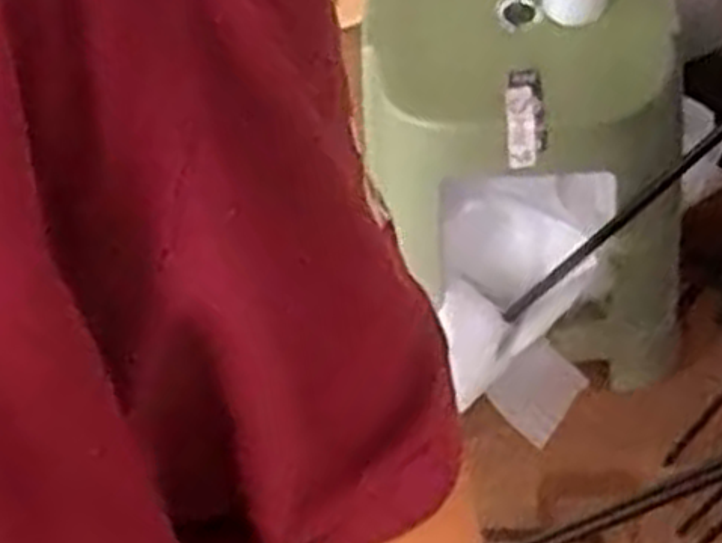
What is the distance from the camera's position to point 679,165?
104.7cm

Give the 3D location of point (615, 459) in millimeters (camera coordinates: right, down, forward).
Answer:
(302, 222, 1313)

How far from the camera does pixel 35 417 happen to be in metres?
0.194

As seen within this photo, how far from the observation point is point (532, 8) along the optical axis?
105.8 cm

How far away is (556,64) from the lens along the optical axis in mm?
1056

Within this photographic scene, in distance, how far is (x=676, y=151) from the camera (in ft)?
3.479

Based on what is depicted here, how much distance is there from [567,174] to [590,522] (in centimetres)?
43.9

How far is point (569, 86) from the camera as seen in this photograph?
1.052m

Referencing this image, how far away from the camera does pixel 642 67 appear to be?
1018 mm

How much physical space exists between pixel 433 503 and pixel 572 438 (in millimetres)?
1072

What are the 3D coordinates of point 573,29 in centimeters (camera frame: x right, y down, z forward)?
(19.8, -22.4, 103.3)

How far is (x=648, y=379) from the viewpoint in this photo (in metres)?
1.316

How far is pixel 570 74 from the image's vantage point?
104.9 centimetres

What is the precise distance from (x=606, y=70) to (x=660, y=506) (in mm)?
528

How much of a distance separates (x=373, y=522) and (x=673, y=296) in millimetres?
1068

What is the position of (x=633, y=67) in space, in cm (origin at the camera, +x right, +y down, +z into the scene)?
(25.1, -18.7, 101.8)
